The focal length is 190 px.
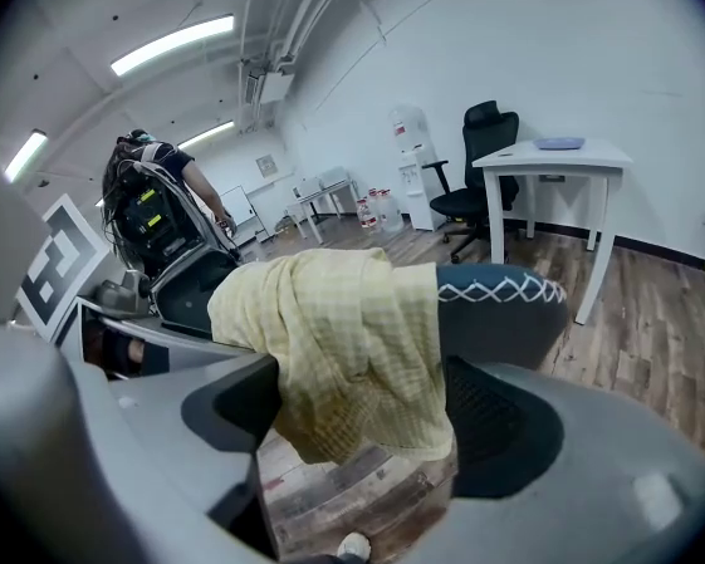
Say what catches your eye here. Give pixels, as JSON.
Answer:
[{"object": "garment", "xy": [339, 336]}]

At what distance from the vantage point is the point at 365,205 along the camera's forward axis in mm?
2164

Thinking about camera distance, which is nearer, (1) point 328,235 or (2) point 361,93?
(2) point 361,93

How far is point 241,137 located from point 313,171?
2.289 meters

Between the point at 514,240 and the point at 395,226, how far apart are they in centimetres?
129.3

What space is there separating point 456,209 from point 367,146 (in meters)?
1.750

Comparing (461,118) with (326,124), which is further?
(326,124)

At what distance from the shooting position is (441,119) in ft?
4.020

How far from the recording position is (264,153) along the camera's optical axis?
4.030 metres

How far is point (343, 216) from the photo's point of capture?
12.234 ft

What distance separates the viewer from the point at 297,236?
3808 millimetres

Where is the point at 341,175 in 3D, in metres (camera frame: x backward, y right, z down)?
(-2.721, -0.194, -1.679)

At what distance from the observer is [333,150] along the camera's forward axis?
2715mm

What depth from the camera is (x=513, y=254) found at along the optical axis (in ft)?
3.580

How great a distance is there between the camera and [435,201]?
4.159 feet

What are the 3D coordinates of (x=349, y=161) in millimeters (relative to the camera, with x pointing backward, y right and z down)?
(-2574, -56, -1842)

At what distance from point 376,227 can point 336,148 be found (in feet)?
5.267
